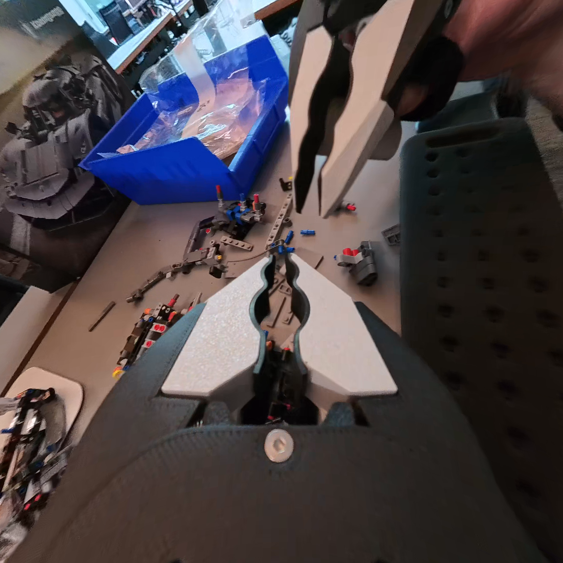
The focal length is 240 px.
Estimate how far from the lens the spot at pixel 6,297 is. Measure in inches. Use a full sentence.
From where the picture was taken, the spot at pixel 6,297 is about 37.3 inches away.

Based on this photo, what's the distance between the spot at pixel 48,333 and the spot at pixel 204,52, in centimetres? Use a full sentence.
The estimated distance from the spot at pixel 204,52 to the spot at pixel 48,333 is 49.4 centimetres.

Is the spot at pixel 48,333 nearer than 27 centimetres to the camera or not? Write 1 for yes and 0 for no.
0

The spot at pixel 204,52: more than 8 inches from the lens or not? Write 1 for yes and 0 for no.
1

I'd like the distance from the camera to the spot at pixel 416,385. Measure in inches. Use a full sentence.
The spot at pixel 416,385 appears at a camera distance of 2.5 inches.

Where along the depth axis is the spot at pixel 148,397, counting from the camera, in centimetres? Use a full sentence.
The camera is separated from the spot at pixel 148,397 by 6.2 centimetres.

